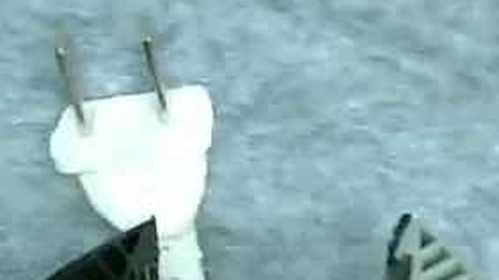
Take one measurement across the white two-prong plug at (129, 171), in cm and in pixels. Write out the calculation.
Physical size ≈ 2.5 cm
Edges: (58, 169), (207, 175)
Size in pixels = √((207 − 58)² + (175 − 169)²) = 149 px
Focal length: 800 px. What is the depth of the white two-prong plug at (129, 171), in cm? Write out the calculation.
Depth = focal length × physical size / size in pixels = 800 × 2.5 / 149 = 13.4 cm
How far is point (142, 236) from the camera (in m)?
0.129
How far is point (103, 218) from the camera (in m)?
0.144
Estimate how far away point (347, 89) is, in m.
0.130
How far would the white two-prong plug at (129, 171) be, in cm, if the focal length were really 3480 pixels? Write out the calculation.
Depth = focal length × physical size / size in pixels = 3480 × 2.5 / 149 = 58.4 cm
